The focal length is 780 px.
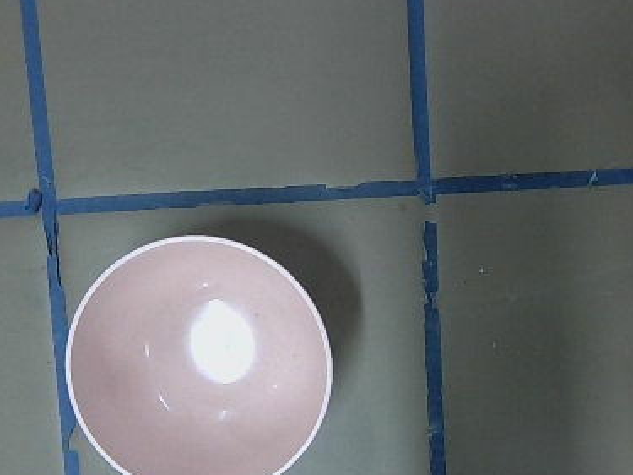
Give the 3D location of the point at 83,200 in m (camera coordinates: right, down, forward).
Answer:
(-0.148, -0.023, 0.505)

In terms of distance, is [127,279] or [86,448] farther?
[86,448]

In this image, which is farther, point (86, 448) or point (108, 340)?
point (86, 448)

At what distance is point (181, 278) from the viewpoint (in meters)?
0.49

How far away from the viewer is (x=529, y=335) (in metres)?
0.49

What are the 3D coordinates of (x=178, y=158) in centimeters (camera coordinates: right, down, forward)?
(-8.7, -5.0, 49.9)

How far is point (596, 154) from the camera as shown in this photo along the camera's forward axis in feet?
1.58

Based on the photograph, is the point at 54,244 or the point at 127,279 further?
the point at 54,244

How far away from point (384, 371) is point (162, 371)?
0.464 ft

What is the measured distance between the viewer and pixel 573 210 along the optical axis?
1.592ft

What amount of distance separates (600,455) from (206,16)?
0.37 metres

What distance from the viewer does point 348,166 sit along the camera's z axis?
1.617ft

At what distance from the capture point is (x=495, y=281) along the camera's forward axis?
49.1 centimetres

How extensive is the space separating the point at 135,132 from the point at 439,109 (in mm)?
191

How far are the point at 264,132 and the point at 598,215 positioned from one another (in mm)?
216

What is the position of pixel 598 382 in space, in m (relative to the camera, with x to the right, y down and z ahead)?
(0.181, 0.093, 0.490)

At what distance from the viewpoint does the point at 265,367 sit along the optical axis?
49.7cm

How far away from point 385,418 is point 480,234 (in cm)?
13.3

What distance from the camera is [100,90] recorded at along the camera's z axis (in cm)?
50.0

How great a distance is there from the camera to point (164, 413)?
0.50 metres

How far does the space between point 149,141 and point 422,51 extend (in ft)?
0.59
